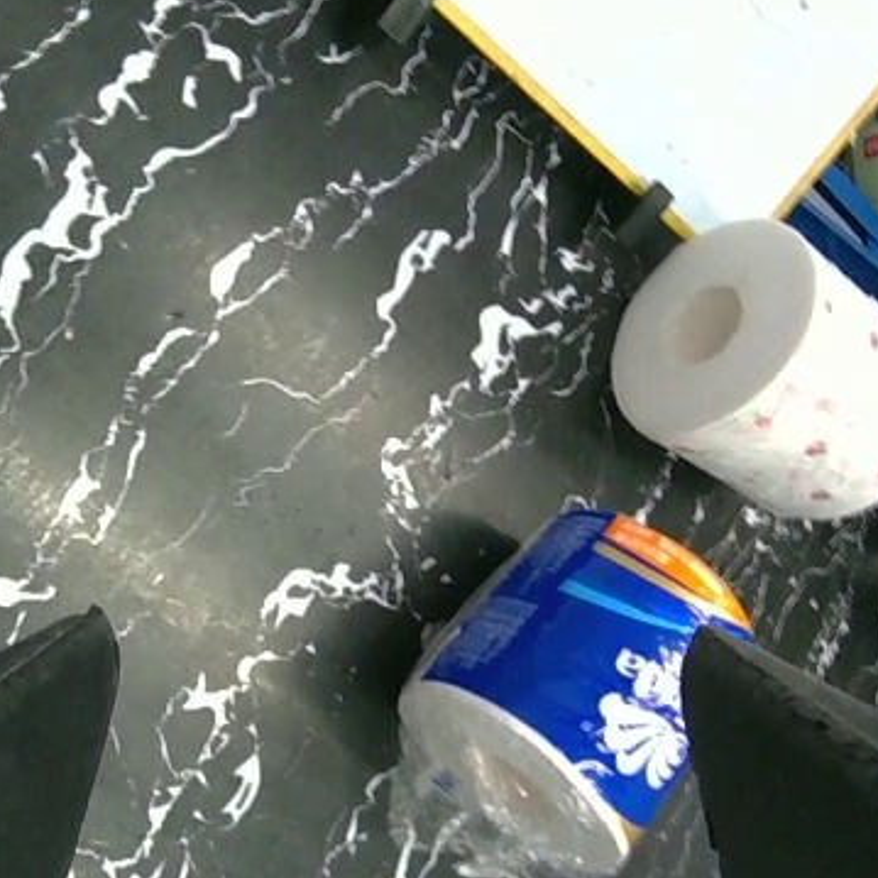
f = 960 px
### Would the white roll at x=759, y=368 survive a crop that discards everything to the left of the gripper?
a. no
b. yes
b.

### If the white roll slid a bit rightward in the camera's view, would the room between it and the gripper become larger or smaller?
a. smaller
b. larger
b.

